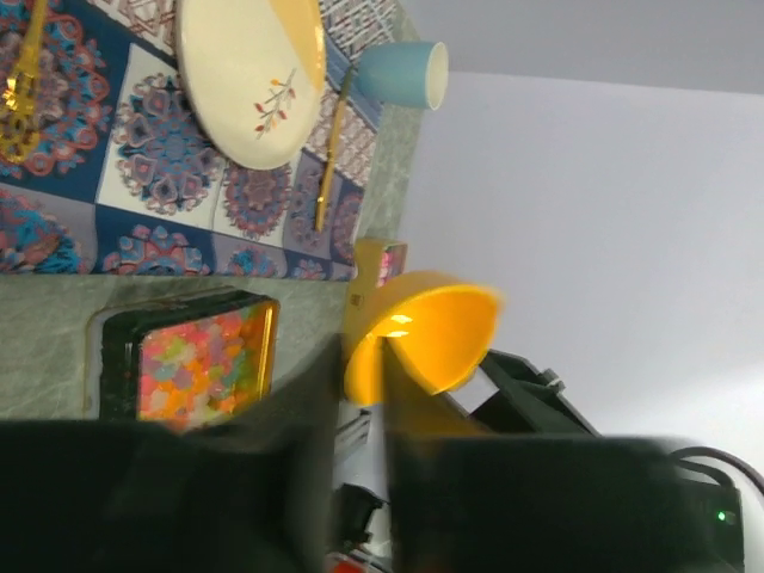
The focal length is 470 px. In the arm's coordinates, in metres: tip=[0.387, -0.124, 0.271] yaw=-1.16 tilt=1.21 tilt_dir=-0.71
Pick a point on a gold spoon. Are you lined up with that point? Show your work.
Gold spoon: pixel (19, 137)
Spot straight below the gripper: left of the image
Gap right in the image: about 0.061 m
Gap up in the image: about 0.041 m
Image right, in the arm's axes = (cos(yaw), sin(yaw)) = (cos(-1.16), sin(-1.16)) = (0.399, -0.917)
Image up, in the arm's axes = (-sin(yaw), cos(yaw)) = (0.917, 0.399)
Move = gap right * image right + gap up * image up = 0.061 * (0.399, -0.917) + 0.041 * (0.917, 0.399) = (0.062, -0.040) m
Goal = tip + move = (0.387, -0.124) + (0.062, -0.040) = (0.449, -0.164) m
Distance to move = sqrt(0.062^2 + (-0.040)^2) = 0.074 m
Lined up (within 0.02 m)? 0.074 >= 0.02, so no
